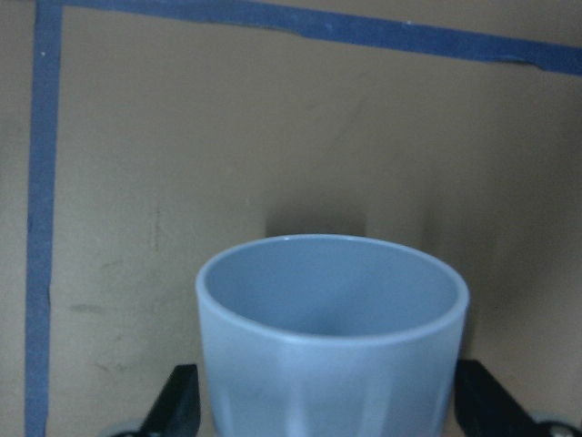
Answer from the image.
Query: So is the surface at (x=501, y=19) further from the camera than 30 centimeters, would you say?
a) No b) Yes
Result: a
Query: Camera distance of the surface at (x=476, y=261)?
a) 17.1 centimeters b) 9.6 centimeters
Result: a
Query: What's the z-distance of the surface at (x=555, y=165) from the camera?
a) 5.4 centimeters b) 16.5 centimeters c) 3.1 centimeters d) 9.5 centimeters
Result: b
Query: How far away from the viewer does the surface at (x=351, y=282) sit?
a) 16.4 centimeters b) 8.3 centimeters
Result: a
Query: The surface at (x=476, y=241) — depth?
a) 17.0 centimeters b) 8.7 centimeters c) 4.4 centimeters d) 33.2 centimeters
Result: a
